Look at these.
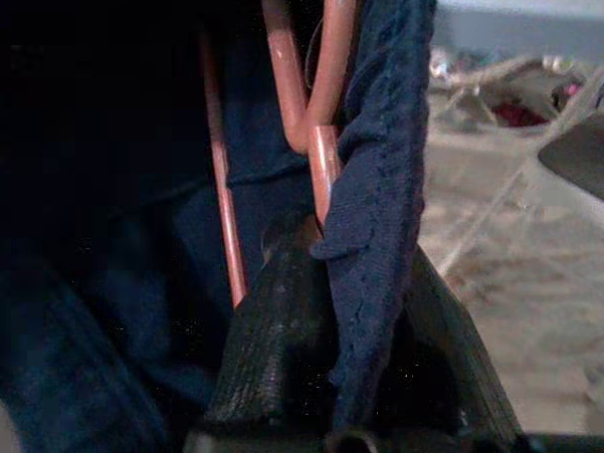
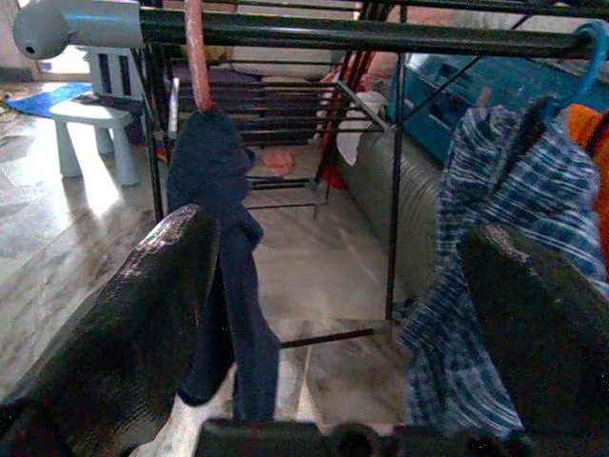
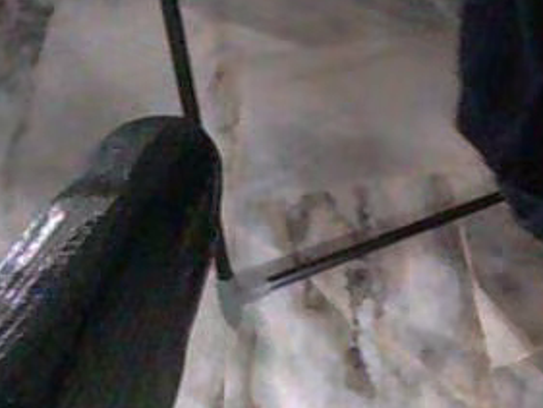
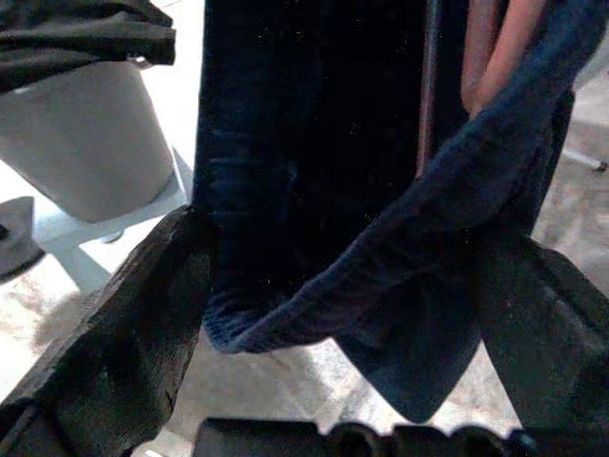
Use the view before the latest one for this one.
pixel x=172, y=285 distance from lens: 0.086 metres.
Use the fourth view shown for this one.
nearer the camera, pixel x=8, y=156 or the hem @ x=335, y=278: The hem @ x=335, y=278.
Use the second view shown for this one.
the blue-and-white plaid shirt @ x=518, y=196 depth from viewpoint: 0.313 metres.
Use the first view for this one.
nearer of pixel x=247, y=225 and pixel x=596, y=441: Pixel x=596, y=441.
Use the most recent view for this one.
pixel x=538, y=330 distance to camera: 0.070 metres.
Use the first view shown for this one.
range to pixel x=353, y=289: 0.060 metres.
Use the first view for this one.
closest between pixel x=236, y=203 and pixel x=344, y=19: Pixel x=344, y=19.
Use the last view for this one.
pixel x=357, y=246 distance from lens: 0.078 metres.
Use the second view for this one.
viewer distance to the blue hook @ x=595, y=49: 0.275 metres.
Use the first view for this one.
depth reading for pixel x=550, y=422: 0.817 metres.
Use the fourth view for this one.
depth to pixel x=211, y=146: 0.143 metres.
